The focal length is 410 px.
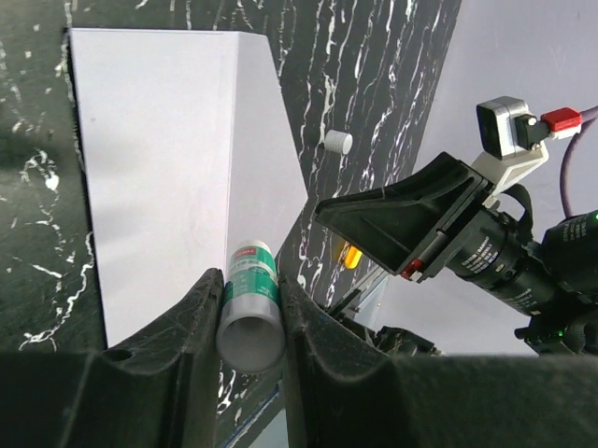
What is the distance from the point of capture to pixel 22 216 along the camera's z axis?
163 mm

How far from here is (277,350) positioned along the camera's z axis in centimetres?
11.5

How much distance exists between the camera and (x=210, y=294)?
11.3cm

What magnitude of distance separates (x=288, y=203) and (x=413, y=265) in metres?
0.121

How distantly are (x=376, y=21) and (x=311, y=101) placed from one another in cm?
12.8

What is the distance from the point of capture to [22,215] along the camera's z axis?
0.163 metres

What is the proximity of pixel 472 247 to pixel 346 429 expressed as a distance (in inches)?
12.16

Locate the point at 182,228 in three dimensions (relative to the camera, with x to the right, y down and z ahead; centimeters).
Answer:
(-7.5, 0.3, 25.5)

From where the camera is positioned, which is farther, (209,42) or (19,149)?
(209,42)

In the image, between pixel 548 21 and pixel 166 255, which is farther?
pixel 548 21

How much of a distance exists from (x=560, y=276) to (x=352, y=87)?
0.799ft

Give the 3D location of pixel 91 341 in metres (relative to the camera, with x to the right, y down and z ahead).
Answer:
(-0.120, 0.068, 0.220)

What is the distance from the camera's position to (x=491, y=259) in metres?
0.340

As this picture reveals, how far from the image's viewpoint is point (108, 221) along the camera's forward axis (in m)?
0.202

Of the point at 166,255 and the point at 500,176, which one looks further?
the point at 500,176

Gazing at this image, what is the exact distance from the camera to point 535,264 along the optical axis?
13.56 inches

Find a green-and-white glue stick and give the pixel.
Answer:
[251, 303]

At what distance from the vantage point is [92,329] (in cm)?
21.8
